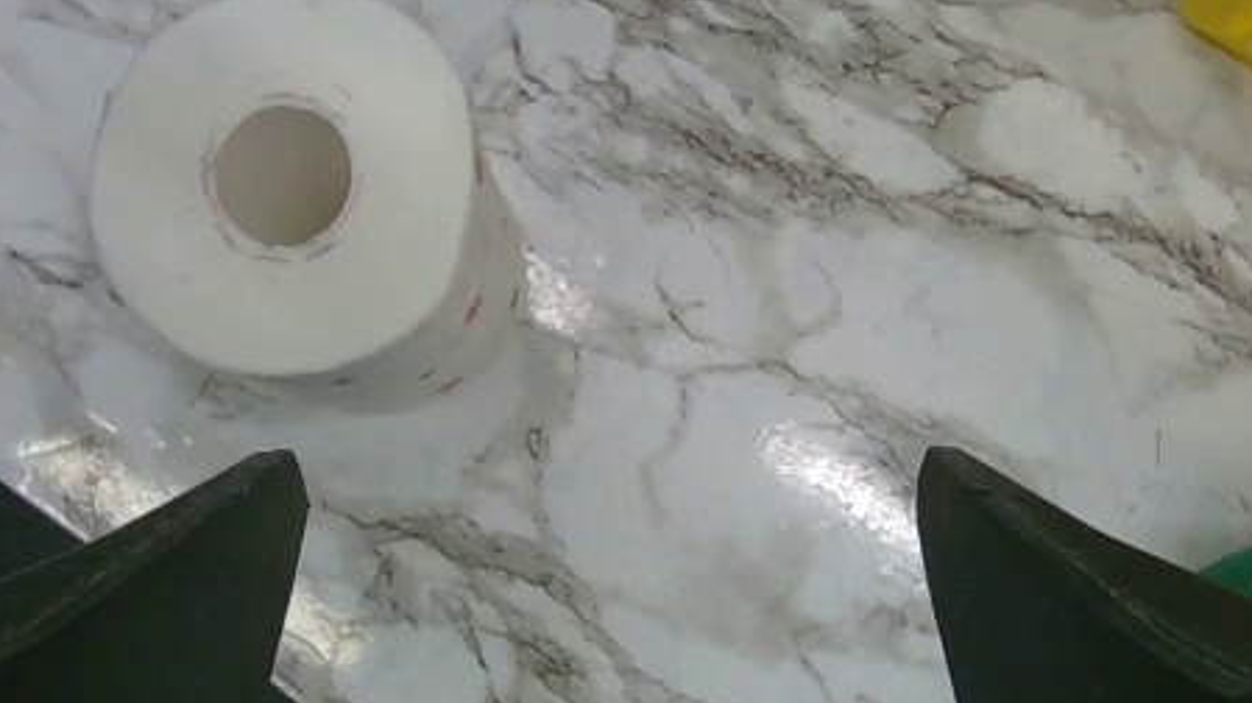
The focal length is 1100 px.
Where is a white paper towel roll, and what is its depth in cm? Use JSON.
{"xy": [296, 205], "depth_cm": 30.9}
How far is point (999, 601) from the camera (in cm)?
11.5
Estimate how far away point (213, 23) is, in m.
0.300
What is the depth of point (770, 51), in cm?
42.6
